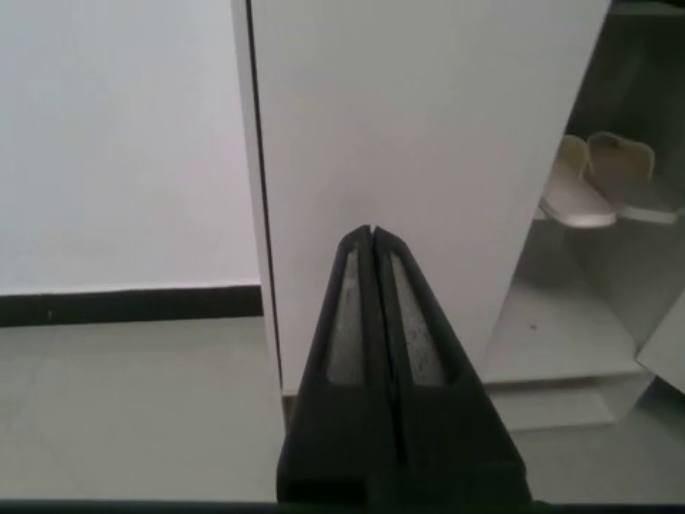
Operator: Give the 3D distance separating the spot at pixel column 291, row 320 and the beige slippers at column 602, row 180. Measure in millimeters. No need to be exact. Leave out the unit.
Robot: 413
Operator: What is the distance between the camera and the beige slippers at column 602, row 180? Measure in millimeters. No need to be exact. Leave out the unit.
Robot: 572
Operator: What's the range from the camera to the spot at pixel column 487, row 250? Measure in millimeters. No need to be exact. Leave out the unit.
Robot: 469
